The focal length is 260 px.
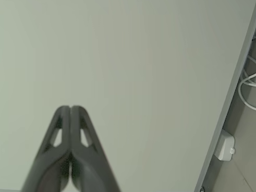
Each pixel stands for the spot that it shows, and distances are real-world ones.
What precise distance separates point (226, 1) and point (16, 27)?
547 millimetres

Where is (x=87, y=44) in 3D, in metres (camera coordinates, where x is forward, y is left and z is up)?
(0.697, 0.112, 0.141)

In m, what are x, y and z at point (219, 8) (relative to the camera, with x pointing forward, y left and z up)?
(0.709, -0.227, 0.224)

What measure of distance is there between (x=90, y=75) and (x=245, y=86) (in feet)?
1.62

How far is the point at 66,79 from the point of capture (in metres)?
0.74

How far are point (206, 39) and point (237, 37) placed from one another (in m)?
0.08

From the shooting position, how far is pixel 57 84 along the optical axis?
2.424 feet

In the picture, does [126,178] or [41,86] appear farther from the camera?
[126,178]

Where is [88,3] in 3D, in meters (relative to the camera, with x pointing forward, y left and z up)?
(0.648, 0.101, 0.235)

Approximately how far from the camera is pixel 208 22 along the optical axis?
722mm

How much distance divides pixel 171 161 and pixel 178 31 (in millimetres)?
461

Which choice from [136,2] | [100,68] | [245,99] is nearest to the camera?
[136,2]

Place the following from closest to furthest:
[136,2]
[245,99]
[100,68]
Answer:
[136,2]
[100,68]
[245,99]

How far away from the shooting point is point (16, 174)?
0.88 meters

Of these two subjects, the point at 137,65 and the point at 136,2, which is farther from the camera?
the point at 137,65

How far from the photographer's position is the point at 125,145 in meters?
0.89

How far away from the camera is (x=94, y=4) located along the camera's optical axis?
0.65 metres

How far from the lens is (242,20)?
2.405 ft

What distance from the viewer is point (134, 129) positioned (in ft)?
2.82

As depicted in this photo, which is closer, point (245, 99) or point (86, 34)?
point (86, 34)

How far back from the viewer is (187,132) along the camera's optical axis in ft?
2.92

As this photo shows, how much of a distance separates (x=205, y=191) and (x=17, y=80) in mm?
866

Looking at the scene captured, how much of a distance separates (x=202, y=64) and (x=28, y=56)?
49.2 cm
